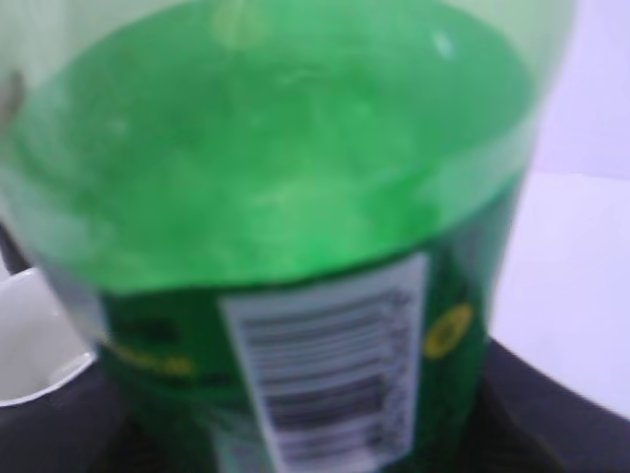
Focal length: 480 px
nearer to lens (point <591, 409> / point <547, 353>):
point <591, 409>
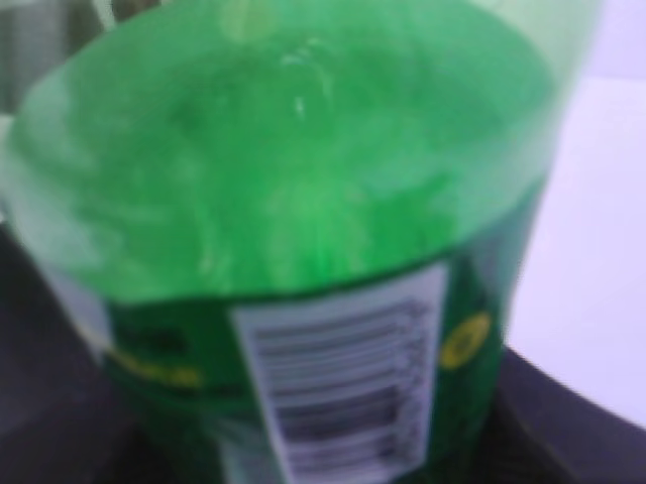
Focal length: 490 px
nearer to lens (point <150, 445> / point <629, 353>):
point <150, 445>
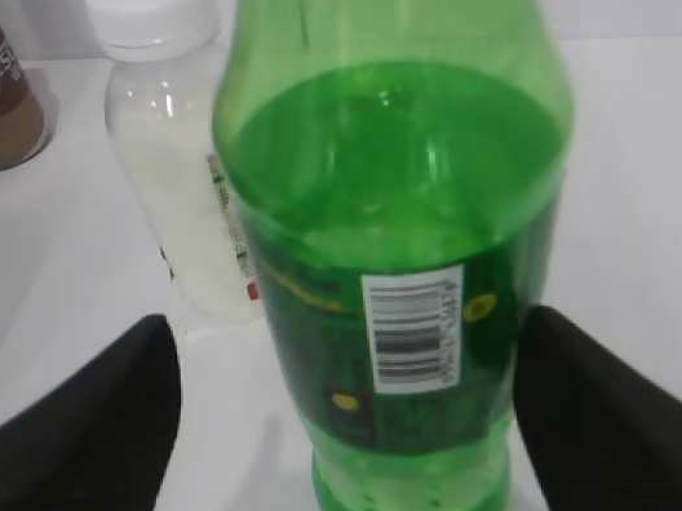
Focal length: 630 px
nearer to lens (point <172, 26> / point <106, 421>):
point <106, 421>
